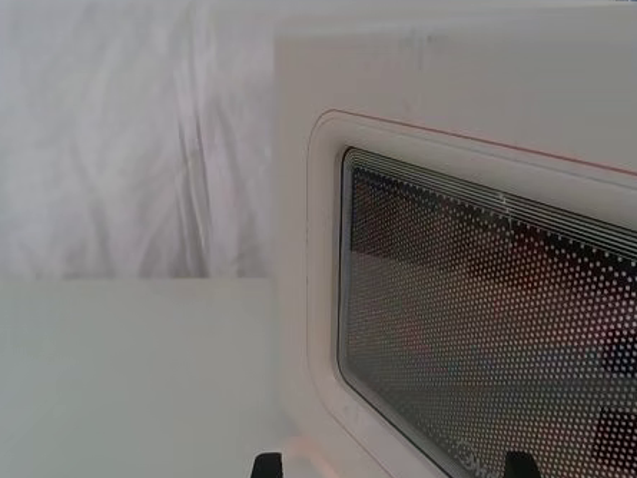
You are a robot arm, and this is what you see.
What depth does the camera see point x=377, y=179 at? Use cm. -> 25.8 centimetres.
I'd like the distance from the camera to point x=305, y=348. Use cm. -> It's about 33.8 centimetres away.
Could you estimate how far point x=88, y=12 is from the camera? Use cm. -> I'd say 63.7 centimetres.
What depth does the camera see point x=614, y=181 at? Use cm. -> 15.3 centimetres.
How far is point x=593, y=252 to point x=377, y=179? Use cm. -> It comes to 11.1 centimetres.
